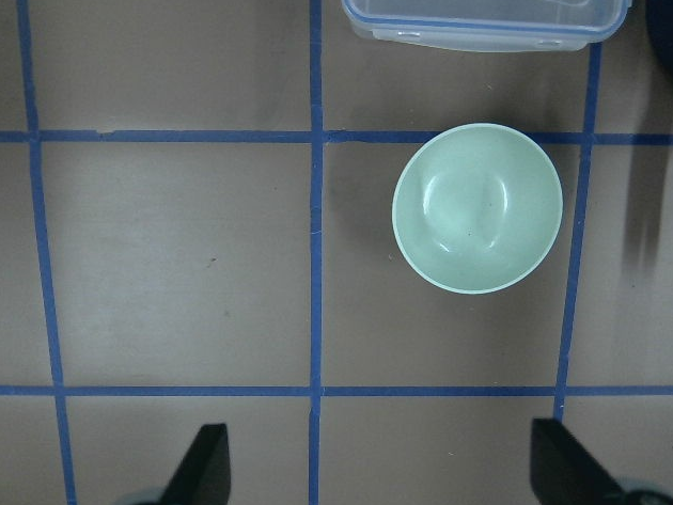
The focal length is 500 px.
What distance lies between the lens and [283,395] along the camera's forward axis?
0.48 metres

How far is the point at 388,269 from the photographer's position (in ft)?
1.49

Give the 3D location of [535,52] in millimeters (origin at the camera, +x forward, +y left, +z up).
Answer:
(420, -169, 169)

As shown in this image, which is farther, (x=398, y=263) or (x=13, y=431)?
(x=13, y=431)

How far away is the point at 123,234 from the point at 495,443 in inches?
15.99

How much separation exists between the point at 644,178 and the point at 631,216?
3.4cm

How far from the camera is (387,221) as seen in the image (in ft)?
1.46

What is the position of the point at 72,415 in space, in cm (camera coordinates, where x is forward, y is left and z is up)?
(48.2, 25.6, -15.9)

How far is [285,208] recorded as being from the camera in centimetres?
44.3

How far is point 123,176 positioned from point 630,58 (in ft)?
1.48

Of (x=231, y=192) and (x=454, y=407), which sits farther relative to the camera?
(x=454, y=407)

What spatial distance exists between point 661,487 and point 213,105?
575 millimetres

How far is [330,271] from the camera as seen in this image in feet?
1.49

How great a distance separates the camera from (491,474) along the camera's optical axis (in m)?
0.50

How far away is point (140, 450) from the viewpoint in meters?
0.49

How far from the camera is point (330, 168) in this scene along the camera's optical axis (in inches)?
17.20

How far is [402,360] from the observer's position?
47.2 cm

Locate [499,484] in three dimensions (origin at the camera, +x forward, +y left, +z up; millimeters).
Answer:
(498, -164, -234)

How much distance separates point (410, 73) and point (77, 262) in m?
0.34

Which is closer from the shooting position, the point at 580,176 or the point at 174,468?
the point at 580,176

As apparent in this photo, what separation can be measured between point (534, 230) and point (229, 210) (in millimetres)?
262
